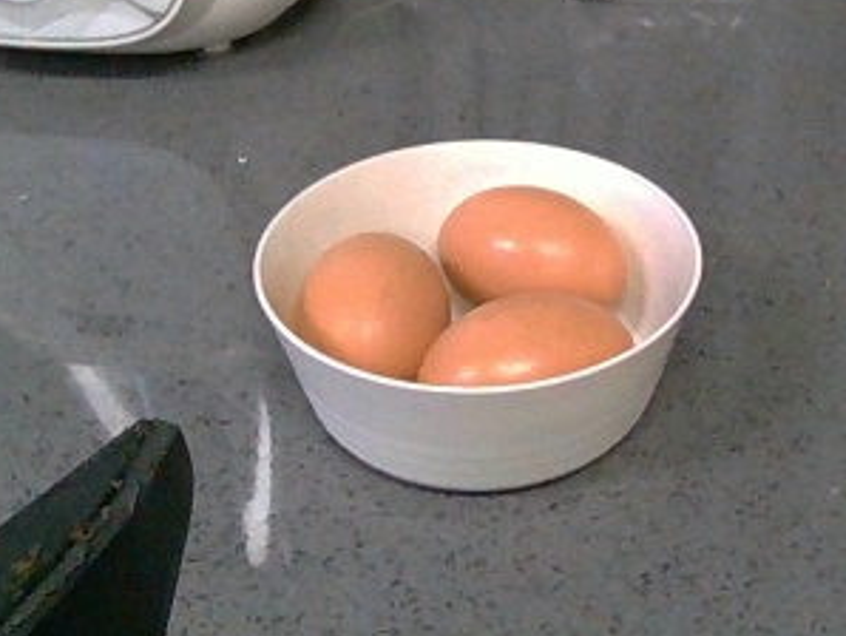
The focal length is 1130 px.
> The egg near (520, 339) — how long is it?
It's about 5.0 centimeters long.
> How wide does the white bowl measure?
Around 10.8 centimeters, I'd say.
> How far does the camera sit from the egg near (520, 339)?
Around 27.6 centimeters.
